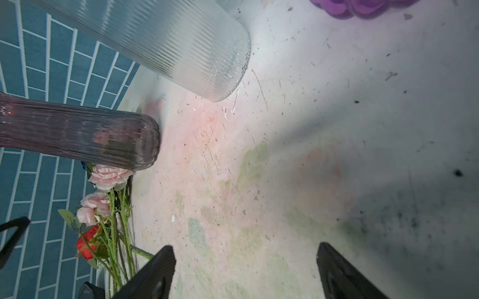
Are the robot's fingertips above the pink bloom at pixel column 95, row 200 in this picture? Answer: No.
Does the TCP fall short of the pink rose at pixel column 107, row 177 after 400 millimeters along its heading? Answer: no
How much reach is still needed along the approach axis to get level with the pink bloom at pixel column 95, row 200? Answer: Roughly 23.4 centimeters.
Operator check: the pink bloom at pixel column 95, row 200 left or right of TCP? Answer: Left, I think.
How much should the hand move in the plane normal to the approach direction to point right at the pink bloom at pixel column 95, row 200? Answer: Shift 33.6 centimeters left and 17.3 centimeters down.
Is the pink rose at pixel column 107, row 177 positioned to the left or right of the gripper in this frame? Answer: I'm going with left.
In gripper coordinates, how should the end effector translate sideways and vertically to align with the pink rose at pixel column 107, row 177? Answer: It's 28.4 centimeters left and 11.0 centimeters down.
